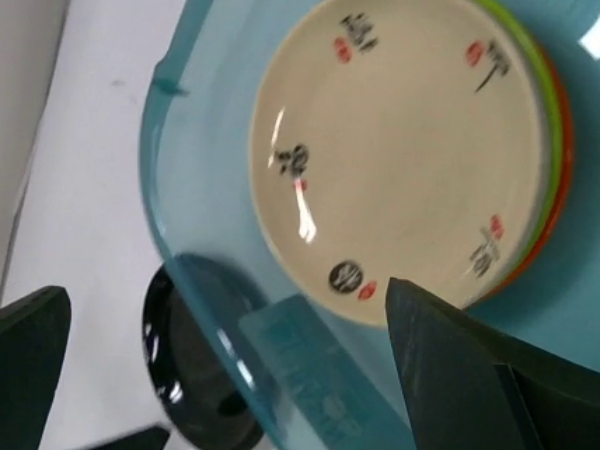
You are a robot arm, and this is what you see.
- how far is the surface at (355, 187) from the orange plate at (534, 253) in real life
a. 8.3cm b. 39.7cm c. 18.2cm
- a
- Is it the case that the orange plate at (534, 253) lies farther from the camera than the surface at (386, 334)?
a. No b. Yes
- a
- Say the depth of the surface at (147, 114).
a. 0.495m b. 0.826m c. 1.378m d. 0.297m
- d
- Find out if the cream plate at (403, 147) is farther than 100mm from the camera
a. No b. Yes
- b
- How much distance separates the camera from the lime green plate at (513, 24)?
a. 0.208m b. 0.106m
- a
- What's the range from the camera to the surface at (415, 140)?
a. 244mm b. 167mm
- a
